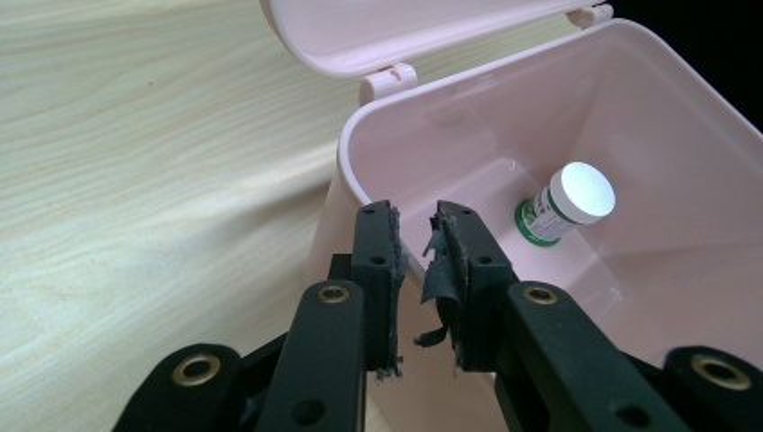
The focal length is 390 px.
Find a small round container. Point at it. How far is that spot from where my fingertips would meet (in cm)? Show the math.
Where the fingertips would meet: pixel (414, 241), depth ≈ 11.4 cm
Small round container: pixel (573, 202), depth ≈ 24.0 cm
Forward = object depth - fingertip depth = 24.0 - 11.4 = 12.6 cm
Right of the fingertips ≈ 10.9 cm
Down from the fingertips ≈ -1.6 cm
Distance = √(forward² + right² + down²) = √(12.6² + 10.9² + (-1.6)²) = 16.7 cm
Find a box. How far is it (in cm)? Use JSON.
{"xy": [596, 99], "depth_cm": 25.1}
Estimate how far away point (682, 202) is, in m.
0.24
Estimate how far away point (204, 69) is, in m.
0.27
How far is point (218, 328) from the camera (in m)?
0.20
